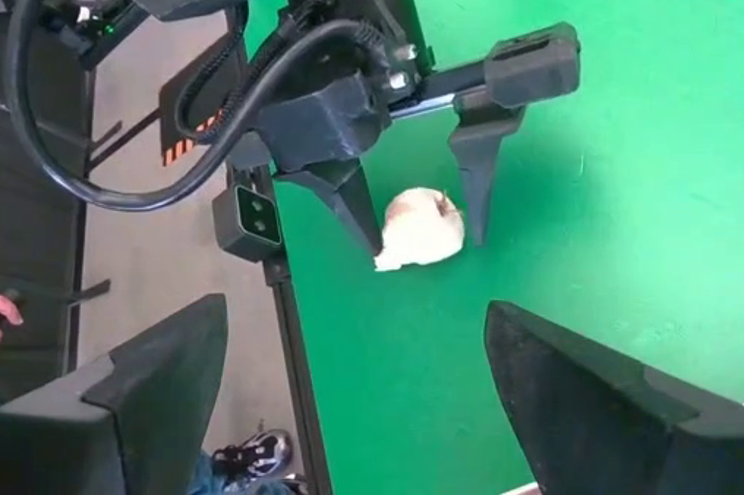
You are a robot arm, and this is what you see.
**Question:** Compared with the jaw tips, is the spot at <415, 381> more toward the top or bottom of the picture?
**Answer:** bottom

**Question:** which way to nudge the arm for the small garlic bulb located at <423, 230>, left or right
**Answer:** right

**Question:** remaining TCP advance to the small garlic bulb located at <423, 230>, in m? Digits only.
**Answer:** 0.154

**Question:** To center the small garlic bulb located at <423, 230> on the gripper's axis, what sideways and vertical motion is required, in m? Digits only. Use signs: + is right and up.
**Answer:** [0.050, -0.035]

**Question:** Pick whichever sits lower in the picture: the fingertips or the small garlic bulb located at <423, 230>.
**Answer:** the fingertips

